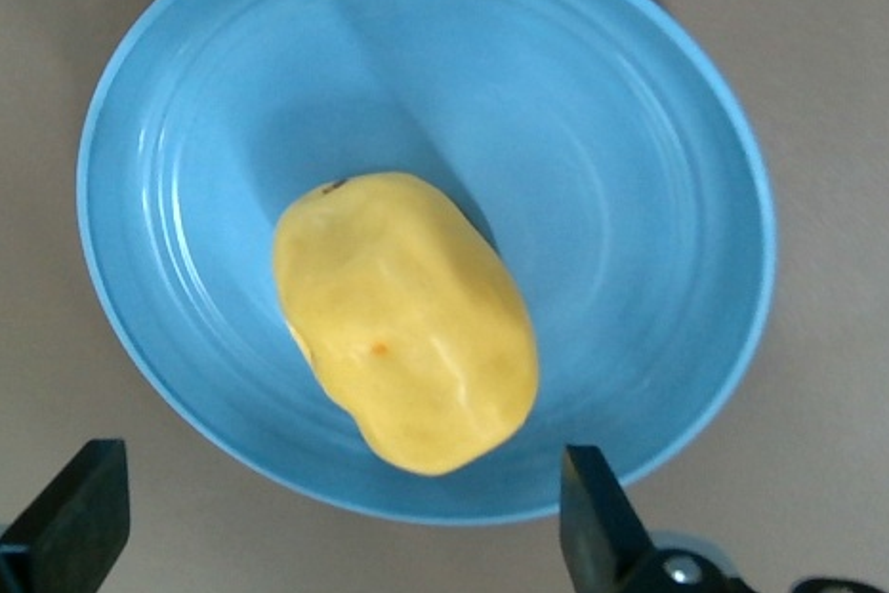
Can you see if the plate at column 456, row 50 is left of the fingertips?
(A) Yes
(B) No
B

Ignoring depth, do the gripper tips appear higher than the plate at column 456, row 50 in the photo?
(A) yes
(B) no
B

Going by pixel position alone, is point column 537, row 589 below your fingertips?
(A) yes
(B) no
A

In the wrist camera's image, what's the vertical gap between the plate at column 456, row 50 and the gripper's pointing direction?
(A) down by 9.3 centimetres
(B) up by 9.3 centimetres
B

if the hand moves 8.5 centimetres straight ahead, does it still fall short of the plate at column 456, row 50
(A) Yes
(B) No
B

